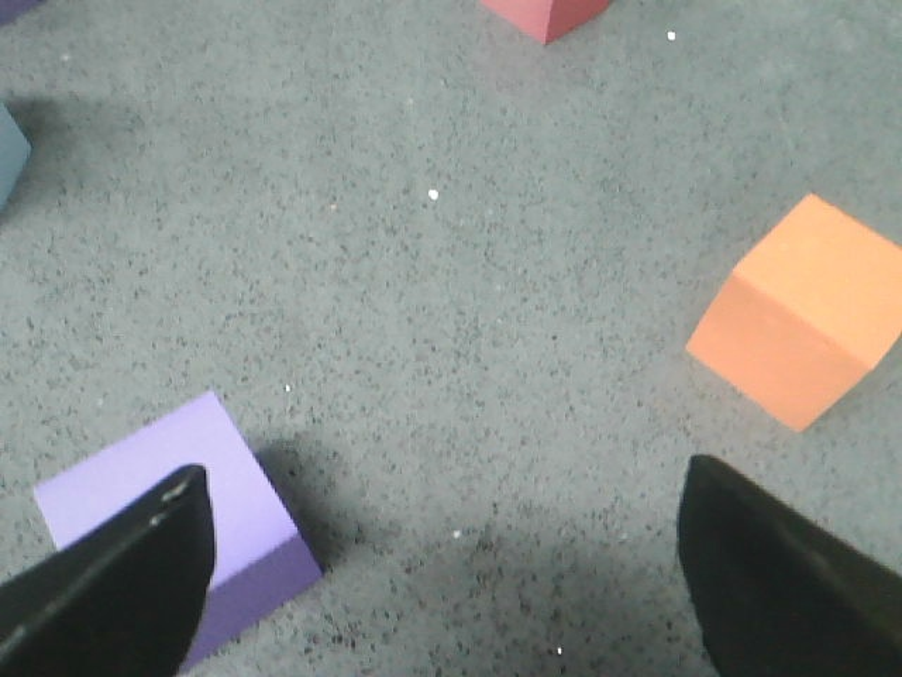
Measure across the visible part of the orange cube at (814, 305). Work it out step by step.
Physical size ≈ 8.3 cm
Edges: (747, 395), (871, 230)
Size in pixels = √((871 - 747)² + (395 - 230)²) = 206 px
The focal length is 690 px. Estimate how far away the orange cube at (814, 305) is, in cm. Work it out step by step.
Depth = focal length · physical size / size in pixels = 690 · 8.3 / 206 = 27.8 cm
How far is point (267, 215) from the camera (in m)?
0.356
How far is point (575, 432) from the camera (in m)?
0.299
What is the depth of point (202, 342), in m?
0.316
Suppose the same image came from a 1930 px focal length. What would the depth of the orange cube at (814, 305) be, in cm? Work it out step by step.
Depth = focal length · physical size / size in pixels = 1930 · 8.3 / 206 = 77.8 cm
